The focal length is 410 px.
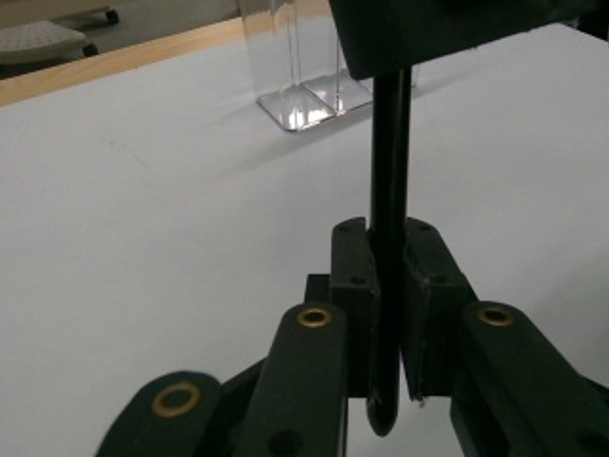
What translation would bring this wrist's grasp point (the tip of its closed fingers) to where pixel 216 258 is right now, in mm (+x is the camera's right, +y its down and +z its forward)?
(-68, 9, 122)

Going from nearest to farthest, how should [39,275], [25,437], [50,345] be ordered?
[25,437] → [50,345] → [39,275]

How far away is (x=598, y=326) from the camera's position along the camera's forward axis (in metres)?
0.190

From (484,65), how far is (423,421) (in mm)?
319

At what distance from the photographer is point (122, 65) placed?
0.423 m

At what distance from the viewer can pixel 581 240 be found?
22.5 centimetres

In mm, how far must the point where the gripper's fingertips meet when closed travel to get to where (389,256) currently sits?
32

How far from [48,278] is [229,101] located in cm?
18.4

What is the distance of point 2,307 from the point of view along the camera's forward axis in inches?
8.71

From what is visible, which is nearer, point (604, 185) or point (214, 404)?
point (214, 404)

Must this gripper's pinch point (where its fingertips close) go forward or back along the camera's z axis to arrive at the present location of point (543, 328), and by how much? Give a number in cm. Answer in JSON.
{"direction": "forward", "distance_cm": 7.9}

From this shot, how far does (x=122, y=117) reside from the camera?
0.331 metres

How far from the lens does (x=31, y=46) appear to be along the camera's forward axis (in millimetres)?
1548

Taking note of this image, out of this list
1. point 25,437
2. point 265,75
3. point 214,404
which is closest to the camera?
point 214,404

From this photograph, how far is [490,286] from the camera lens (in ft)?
0.687

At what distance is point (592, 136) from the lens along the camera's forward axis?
28.7cm

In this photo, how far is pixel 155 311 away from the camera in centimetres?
21.4

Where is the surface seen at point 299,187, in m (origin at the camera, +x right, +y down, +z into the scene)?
(-0.003, -0.026, 0.267)

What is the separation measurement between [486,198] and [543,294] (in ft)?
0.235

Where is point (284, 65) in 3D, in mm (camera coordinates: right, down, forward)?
(-12, -105, 268)

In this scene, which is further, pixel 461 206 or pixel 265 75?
pixel 265 75

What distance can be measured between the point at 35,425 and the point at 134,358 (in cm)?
4.3

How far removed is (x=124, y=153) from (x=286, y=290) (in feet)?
0.545

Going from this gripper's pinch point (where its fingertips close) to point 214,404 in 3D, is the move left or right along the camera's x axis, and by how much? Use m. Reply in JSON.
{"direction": "left", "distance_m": 0.031}

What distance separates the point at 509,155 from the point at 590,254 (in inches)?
3.57

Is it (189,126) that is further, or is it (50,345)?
(189,126)

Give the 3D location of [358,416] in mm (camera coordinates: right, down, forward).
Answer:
(23, 79, 172)
